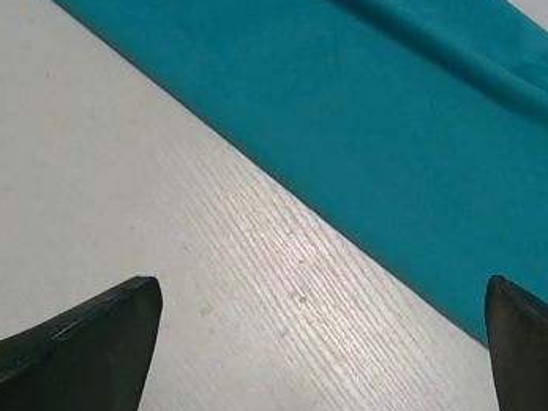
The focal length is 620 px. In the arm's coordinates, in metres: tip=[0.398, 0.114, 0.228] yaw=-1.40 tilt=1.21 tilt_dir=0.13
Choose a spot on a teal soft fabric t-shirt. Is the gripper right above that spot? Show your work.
Teal soft fabric t-shirt: at (419, 113)
Spot straight below the gripper: (293, 372)
Gap right in the picture: about 0.074 m
Gap up in the picture: about 0.163 m
Picture right, in the arm's axes = (cos(yaw), sin(yaw)) = (cos(-1.40), sin(-1.40)) = (0.170, -0.985)
Picture up, in the arm's axes = (-sin(yaw), cos(yaw)) = (0.985, 0.170)
Move = gap right * picture right + gap up * picture up = 0.074 * (0.170, -0.985) + 0.163 * (0.985, 0.170) = (0.173, -0.045) m
Goal = tip + move = (0.398, 0.114) + (0.173, -0.045) = (0.571, 0.069) m
Length of the move = sqrt(0.173^2 + (-0.045)^2) = 0.179 m
Lined up (within 0.02 m)? 0.179 >= 0.02, so no
